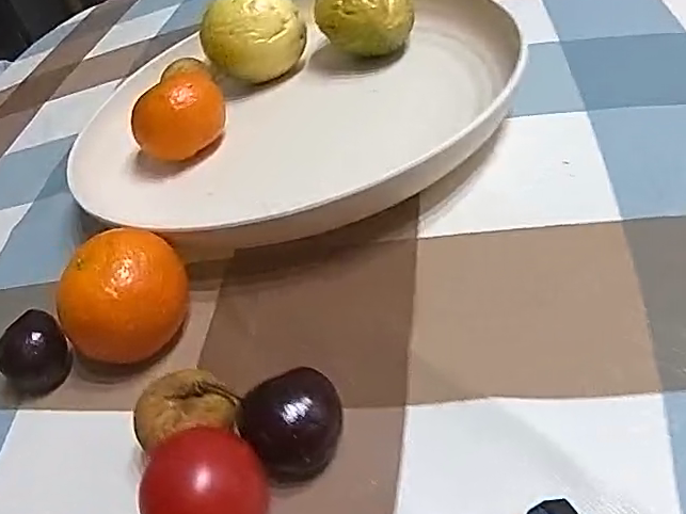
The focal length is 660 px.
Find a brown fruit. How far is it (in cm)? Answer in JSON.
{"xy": [182, 405], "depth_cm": 16.0}
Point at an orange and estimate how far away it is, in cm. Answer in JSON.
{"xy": [122, 292], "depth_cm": 18.7}
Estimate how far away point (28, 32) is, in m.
1.897
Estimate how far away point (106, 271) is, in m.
0.189
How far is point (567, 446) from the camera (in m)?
0.138
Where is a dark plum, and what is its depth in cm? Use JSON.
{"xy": [292, 422], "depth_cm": 14.8}
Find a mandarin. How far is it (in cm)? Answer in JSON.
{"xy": [177, 116], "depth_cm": 25.9}
